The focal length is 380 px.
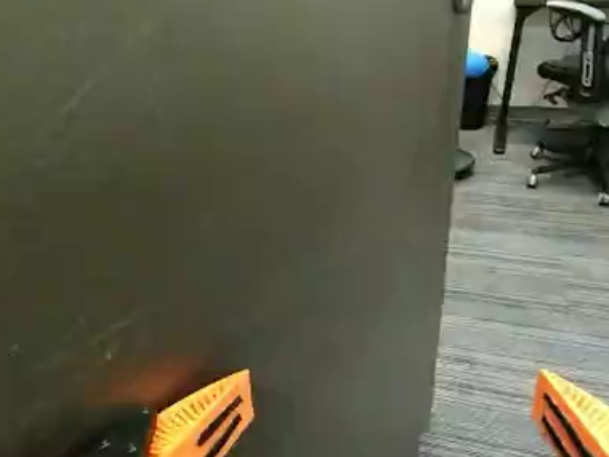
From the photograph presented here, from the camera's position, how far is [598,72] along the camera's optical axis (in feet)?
5.086

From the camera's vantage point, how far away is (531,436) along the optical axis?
0.869m

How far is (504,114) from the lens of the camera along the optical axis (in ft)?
8.150

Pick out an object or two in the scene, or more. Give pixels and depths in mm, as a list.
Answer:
- office chair [600, 74]: 1552 mm

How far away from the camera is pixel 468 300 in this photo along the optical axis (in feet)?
4.370

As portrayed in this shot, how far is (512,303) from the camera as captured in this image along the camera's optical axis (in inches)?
50.34

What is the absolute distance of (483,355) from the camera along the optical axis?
44.15 inches

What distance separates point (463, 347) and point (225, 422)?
1183 mm

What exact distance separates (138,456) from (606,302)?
62.58 inches

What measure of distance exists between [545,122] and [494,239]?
1472 mm

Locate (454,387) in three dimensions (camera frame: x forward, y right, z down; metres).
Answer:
(1.046, 0.449, 0.479)

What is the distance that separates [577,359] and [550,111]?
2.127 m

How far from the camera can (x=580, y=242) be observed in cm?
149.7

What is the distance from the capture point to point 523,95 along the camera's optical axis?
2601mm

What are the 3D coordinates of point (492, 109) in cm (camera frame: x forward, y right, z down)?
(273.9, 136.0, -86.6)
